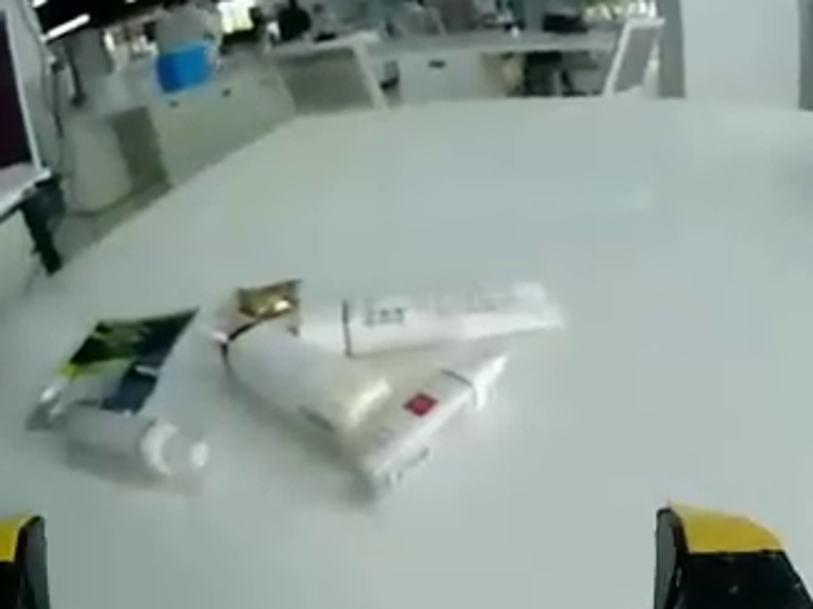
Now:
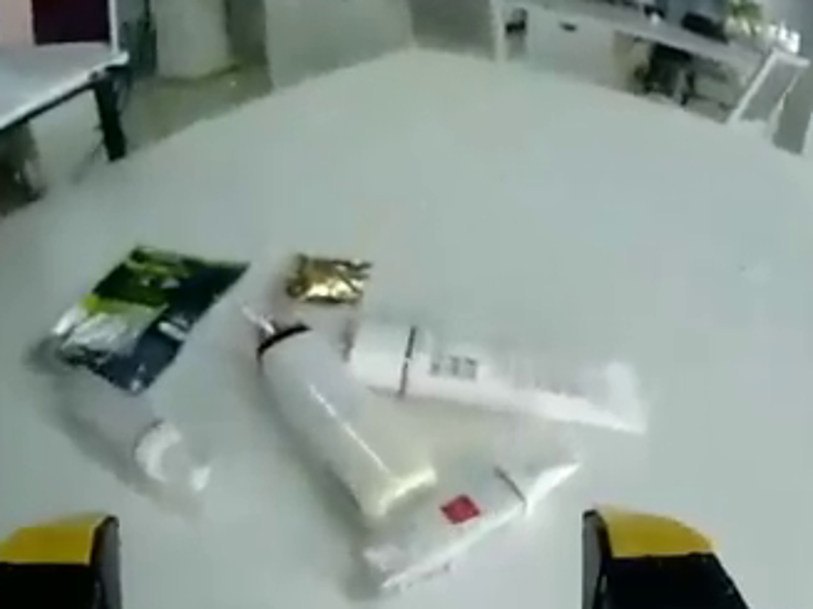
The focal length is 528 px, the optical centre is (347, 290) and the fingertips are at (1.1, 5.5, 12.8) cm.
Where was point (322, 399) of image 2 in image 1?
[285, 364]
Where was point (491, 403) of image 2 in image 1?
[422, 340]
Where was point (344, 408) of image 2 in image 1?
[304, 364]
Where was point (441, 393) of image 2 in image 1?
[380, 345]
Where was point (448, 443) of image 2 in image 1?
[396, 371]
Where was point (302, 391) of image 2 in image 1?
[266, 364]
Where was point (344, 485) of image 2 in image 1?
[318, 417]
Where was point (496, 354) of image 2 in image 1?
[417, 298]
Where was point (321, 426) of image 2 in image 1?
[289, 383]
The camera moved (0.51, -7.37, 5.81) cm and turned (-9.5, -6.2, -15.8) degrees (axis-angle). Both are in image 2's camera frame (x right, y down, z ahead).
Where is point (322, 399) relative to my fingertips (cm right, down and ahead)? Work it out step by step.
Same point in image 1: (285, 364)
Lens distortion: small
Without the rotation = (285, 364) rotated by (9.5, 6.2, 15.8) degrees = (336, 265)
Parallax in y = 265 - 399 = -134 px
Pixels from centre = 265 - 290 = -25 px
Depth = (focal length × move down - pixels from centre × move ahead) / parallax = (528 × (-7.37) - (-25) × 5.81) / (-134) = (-3891.36 - (-145.25)) / (-134) = -3746.11 / (-134) = 28.0 cm
Right of the camera ≈ -1.4 cm
Down from the camera ≈ 5.9 cm
Offset = (right, down, depth) - fingertips = (-1.4, 5.9, 28.0) - (1.1, 5.5, 12.8) = (-2.5, 0.4, 15.2) cm
Between the fingers? no
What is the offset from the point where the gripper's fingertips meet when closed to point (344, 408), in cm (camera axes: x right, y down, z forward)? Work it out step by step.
Same point in image 1: (304, 364)
Lens distortion: small
Without the rotation = (304, 364) rotated by (9.5, 6.2, 15.8) degrees = (354, 270)
Parallax in y = 270 - 408 = -138 px
Pixels from centre = 270 - 290 = -20 px
Depth = (focal length × move down - pixels from centre × move ahead) / parallax = (528 × (-7.37) - (-20) × 5.81) / (-138) = (-3891.36 - (-116.2)) / (-138) = -3775.16 / (-138) = 27.4 cm
Right of the camera ≈ -0.2 cm
Down from the camera ≈ 6.3 cm
Offset = (right, down, depth) - fingertips = (-0.2, 6.3, 27.4) - (1.1, 5.5, 12.8) = (-1.3, 0.8, 14.6) cm
Between the fingers? no
